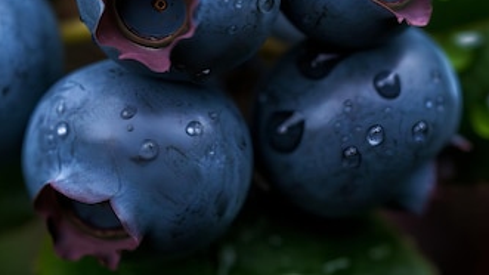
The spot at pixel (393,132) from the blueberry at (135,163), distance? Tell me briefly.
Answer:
Looks like 17 mm.
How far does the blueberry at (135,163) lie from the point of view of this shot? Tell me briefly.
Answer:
The depth is 98 mm.
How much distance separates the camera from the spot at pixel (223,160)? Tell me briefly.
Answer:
Somewhere near 100 mm.
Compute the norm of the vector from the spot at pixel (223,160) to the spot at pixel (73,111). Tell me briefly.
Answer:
Around 10 mm.
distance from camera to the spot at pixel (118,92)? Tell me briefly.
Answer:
The camera is 99 mm from the spot at pixel (118,92).
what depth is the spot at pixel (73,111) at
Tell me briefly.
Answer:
Approximately 100 mm.
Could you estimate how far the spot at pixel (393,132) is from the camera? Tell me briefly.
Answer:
103 mm or so.
